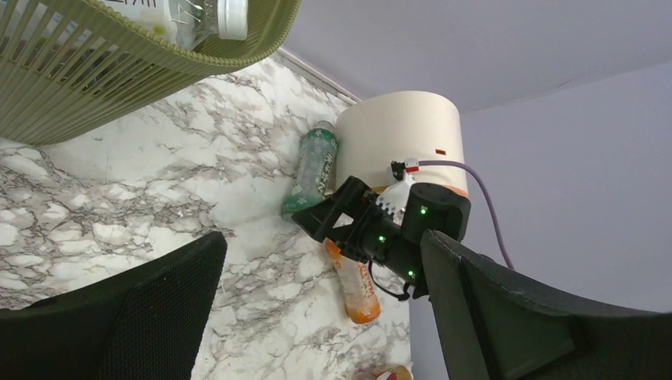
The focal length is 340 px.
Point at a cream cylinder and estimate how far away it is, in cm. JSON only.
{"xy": [398, 127], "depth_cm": 57.2}
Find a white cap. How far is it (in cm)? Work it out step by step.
Location: (234, 32)
Opposite edges: (217, 20), (246, 20)
Apparent size = 246 - 217 = 29 px
Real size: about 1.8 cm
Depth = focal length * real size / apparent size = 340 * 1.8 / 29 = 21.1 cm
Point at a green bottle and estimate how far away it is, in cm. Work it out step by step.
Location: (318, 148)
Opposite edges: (296, 171), (328, 180)
Apparent size = sqrt((328 - 296)^2 + (180 - 171)^2) = 33 px
Real size: about 5.8 cm
Depth = focal length * real size / apparent size = 340 * 5.8 / 33 = 59.8 cm
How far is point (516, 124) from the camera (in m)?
0.860
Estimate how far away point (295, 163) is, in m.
0.638
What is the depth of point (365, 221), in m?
0.468
